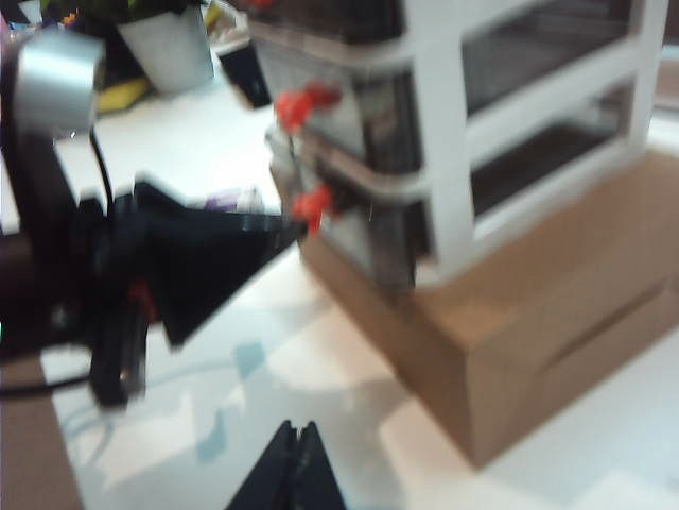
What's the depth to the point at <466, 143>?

195 mm.

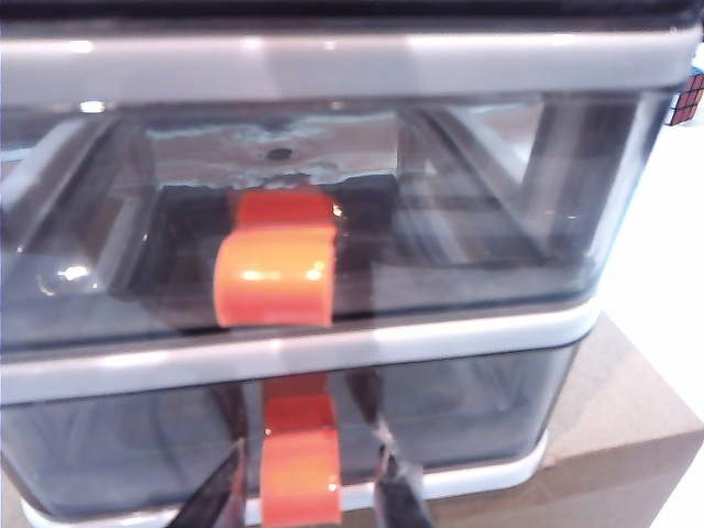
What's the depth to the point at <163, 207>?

89 mm.

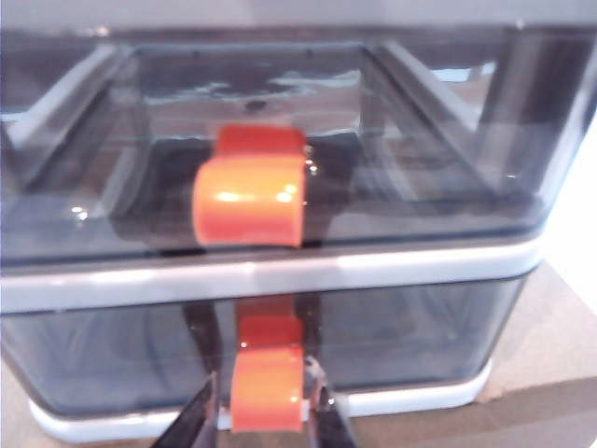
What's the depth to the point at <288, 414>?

88 mm.

